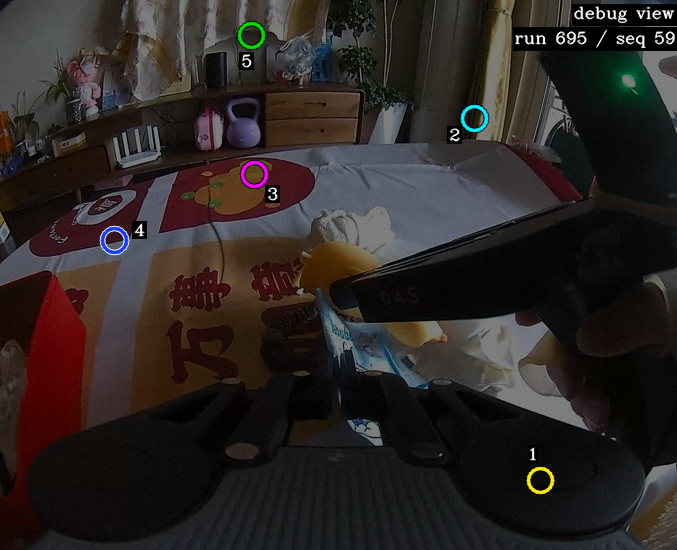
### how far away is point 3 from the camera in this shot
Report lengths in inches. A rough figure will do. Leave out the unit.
18

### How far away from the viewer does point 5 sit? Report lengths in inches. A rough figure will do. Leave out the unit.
52

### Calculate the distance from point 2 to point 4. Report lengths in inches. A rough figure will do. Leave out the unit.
71

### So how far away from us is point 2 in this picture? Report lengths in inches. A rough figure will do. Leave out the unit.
58

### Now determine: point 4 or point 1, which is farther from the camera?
point 4

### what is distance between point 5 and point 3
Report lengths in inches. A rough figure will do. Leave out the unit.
61

